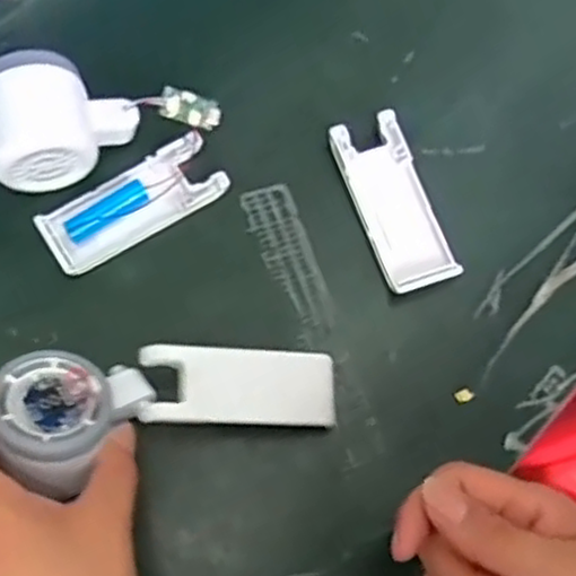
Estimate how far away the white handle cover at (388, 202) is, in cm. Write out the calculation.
Edges: (343, 125), (417, 292)
True span ≈ 10.2 cm
Apparent span = √((417 - 343)² + (292 - 125)²) = 183 px
Focal length ≈ 800 px
Depth = focal length × true span / apparent span = 800 × 10.2 / 183 = 44.6 cm
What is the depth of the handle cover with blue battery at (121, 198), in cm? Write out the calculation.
Edges: (58, 265), (225, 173)
True span ≈ 10.6 cm
Apparent span = √((225 - 58)² + (265 - 173)²) = 191 px
Depth = focal length × true span / apparent span = 800 × 10.6 / 191 = 44.4 cm
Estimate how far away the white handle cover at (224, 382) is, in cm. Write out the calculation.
Edges: (139, 365), (333, 371)
True span ≈ 9.9 cm
Apparent span = √((333 - 139)² + (371 - 365)²) = 194 px
Depth = focal length × true span / apparent span = 800 × 9.9 / 194 = 40.8 cm
